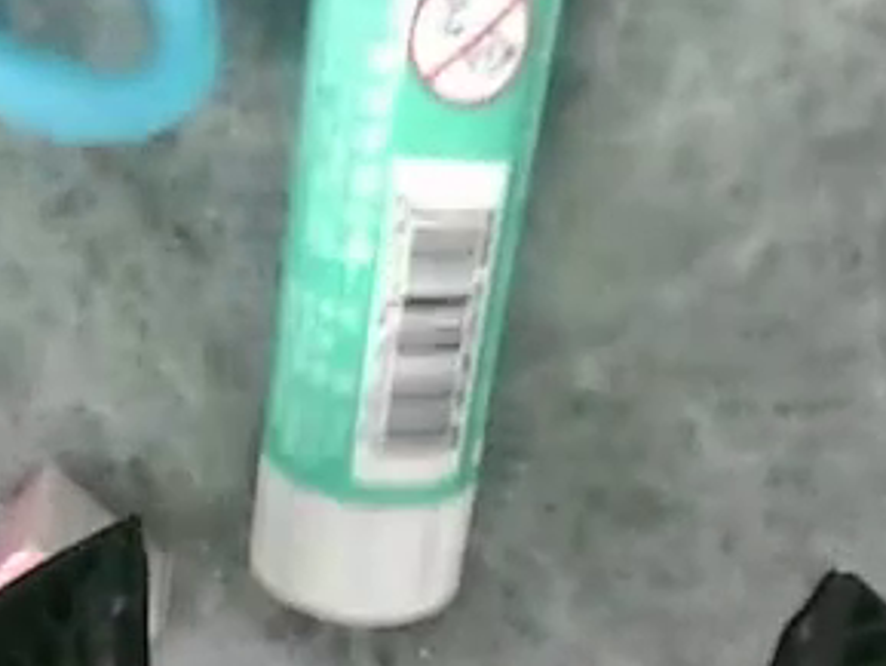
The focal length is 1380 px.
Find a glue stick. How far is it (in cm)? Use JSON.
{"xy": [439, 142], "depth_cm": 11.5}
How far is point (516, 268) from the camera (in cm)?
13.6
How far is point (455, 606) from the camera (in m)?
0.147
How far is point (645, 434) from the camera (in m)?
0.141
